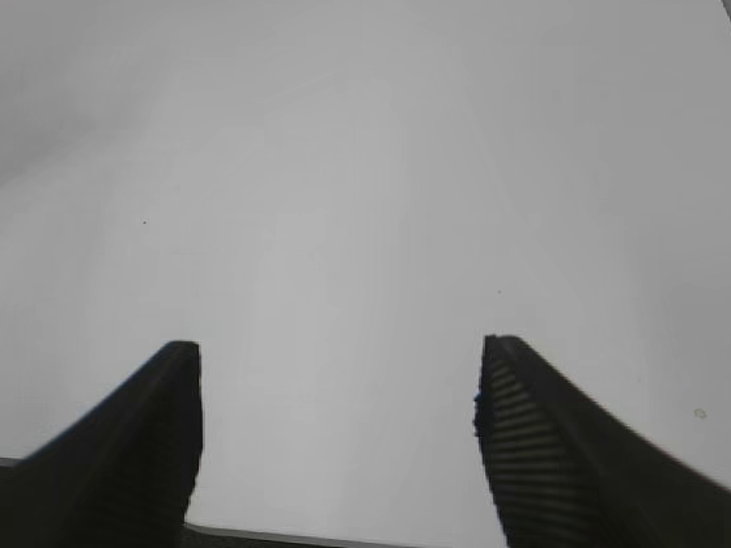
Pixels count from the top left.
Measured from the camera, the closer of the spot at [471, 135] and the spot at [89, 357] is the spot at [89, 357].
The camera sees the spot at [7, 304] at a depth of 39.2 centimeters.
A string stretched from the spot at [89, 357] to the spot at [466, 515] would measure 22.7 centimeters.
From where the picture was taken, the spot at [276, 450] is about 34.7 centimeters away.
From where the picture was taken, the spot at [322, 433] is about 35.3 centimeters away.
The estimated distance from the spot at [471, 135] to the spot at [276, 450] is 27.6 centimeters.
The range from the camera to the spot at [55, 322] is 38.6 centimeters.
